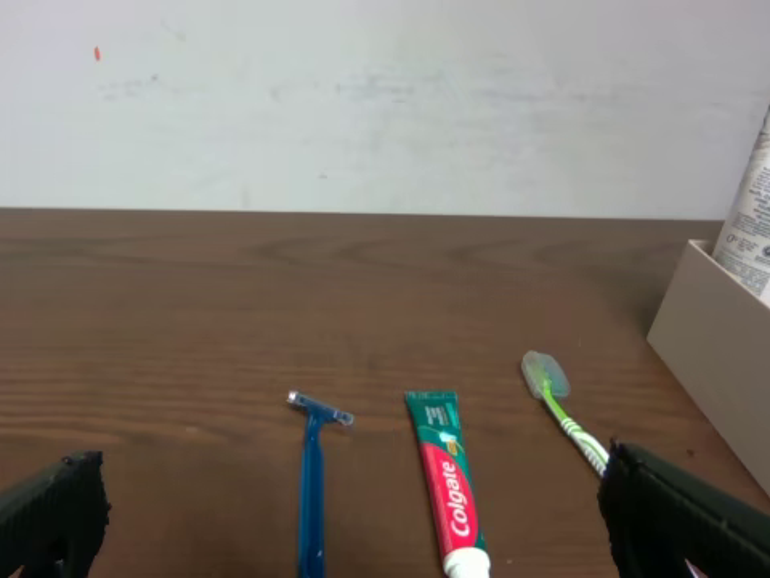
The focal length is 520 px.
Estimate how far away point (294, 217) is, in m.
0.61
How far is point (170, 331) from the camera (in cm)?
41.1
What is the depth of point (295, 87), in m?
0.55
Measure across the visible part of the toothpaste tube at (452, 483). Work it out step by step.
Real size ≈ 2.4 cm
Endpoints: (429, 488), (471, 480)
Size in the image = √((471 - 429)² + (488 - 480)²) = 43 px
